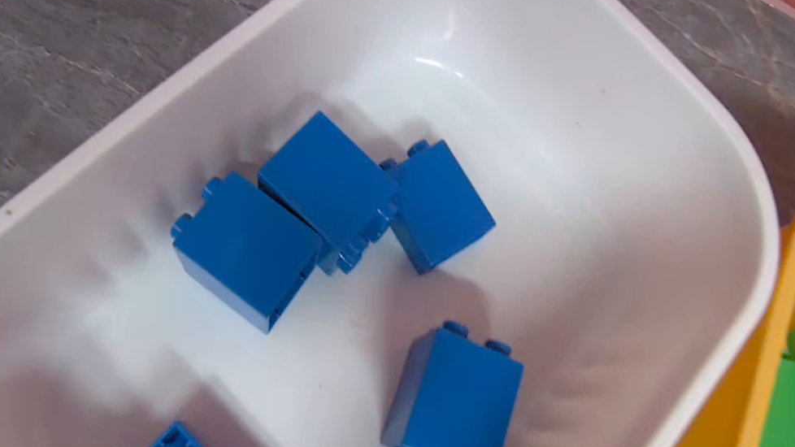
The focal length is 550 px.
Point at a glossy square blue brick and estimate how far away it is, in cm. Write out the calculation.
Pixel: (320, 174)
Edges: (304, 220), (368, 157)
Span in the image = √((368 - 304)² + (220 - 157)²) = 90 px
Real span ≈ 3.1 cm
Depth = focal length · real span / span in the image = 550 · 3.1 / 90 = 18.9 cm
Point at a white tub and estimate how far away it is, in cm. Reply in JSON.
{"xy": [60, 344], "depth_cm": 18.9}
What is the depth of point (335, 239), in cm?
18.4
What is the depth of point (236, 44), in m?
0.161
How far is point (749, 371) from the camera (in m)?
0.160
